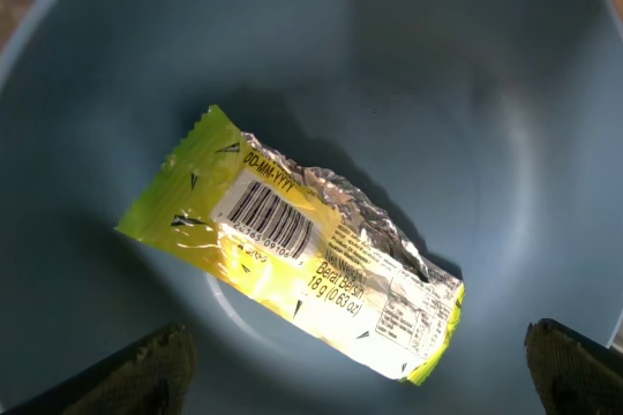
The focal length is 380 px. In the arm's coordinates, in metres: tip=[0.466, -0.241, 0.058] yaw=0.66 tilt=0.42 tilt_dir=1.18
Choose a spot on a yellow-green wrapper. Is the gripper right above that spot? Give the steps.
Yellow-green wrapper: pixel (294, 274)
Spot straight below the gripper: (322, 292)
Error right in the picture ≈ -0.009 m
Error up in the picture ≈ 0.007 m
Picture right, in the arm's axes = (cos(yaw), sin(yaw)) = (cos(0.66), sin(0.66)) = (0.790, 0.613)
Picture up, in the arm's axes = (-sin(yaw), cos(yaw)) = (-0.613, 0.790)
Move = error right × picture right + error up × picture up = -0.009 × (0.790, 0.613) + 0.007 × (-0.613, 0.790) = (-0.011, 0.000) m
Target = tip + move = (0.466, -0.241) + (-0.011, 0.000) = (0.455, -0.241) m
Length of the move = √((-0.011)² + 0.000²) = 0.011 m
Lined up (within 0.02 m)? 0.011 < 0.02, so yes
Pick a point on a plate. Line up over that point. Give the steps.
Plate: pixel (504, 137)
Spot straight below the gripper: (322, 292)
Error right in the picture ≈ 0.082 m
Error up in the picture ≈ 0.047 m
Picture right, in the arm's axes = (cos(yaw), sin(yaw)) = (cos(0.66), sin(0.66)) = (0.790, 0.613)
Picture up, in the arm's axes = (-sin(yaw), cos(yaw)) = (-0.613, 0.790)
Move = error right × picture right + error up × picture up = 0.082 × (0.790, 0.613) + 0.047 × (-0.613, 0.790) = (0.036, 0.087) m
Target = tip + move = (0.466, -0.241) + (0.036, 0.087) = (0.502, -0.154) m
Length of the move = √(0.036² + 0.087²) = 0.094 m
Already lined up (within 0.02 m)? 0.094 ≥ 0.02, so no
